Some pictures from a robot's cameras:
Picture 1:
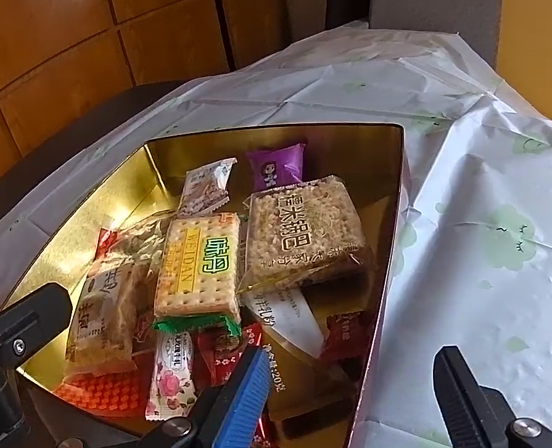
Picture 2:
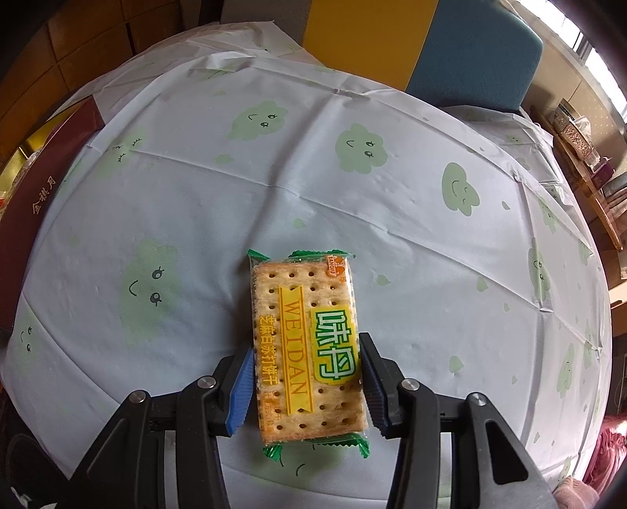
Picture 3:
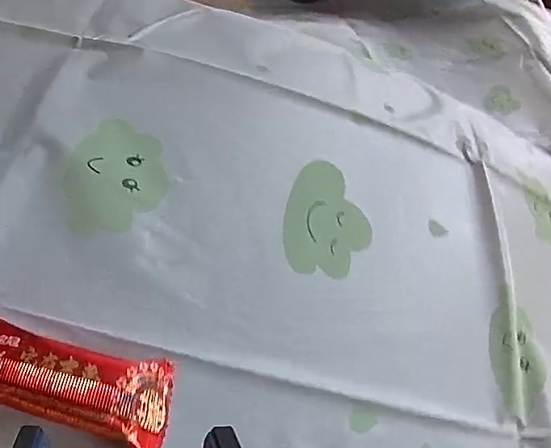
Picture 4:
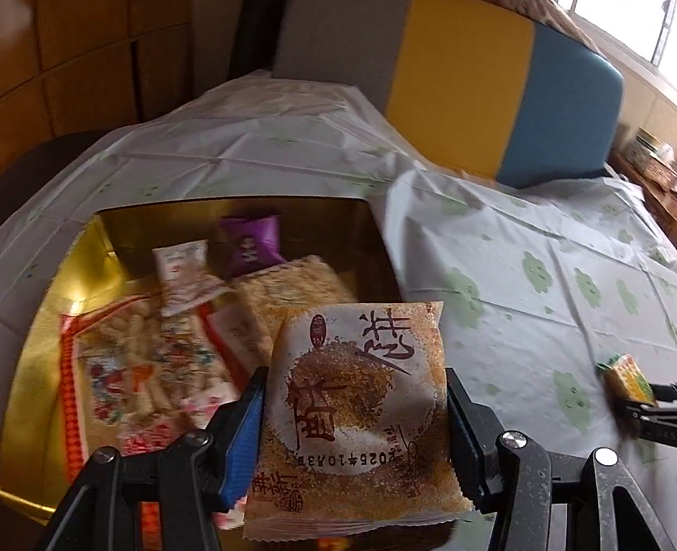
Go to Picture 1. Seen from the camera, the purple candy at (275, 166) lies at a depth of 324 mm.
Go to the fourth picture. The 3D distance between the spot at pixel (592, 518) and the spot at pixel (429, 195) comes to 402 mm.
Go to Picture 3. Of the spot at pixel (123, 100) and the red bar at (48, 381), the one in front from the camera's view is the red bar at (48, 381).
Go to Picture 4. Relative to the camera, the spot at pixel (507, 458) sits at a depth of 64 mm.
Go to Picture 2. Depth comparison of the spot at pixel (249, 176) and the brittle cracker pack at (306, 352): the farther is the spot at pixel (249, 176).
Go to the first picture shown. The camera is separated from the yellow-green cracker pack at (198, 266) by 229 mm.
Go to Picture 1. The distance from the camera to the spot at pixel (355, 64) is 562 mm.
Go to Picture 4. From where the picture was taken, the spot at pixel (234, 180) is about 394 mm away.
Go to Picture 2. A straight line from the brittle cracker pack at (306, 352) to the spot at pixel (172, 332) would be 75 mm long.
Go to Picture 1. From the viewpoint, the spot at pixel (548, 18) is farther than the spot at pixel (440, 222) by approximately 354 mm.
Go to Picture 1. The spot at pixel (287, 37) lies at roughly 1439 mm from the camera.
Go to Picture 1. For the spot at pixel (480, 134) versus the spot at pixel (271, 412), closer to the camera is the spot at pixel (271, 412).
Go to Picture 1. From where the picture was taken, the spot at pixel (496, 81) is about 712 mm away.
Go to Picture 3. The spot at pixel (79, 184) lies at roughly 202 mm from the camera.
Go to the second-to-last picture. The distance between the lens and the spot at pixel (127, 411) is 142 mm.
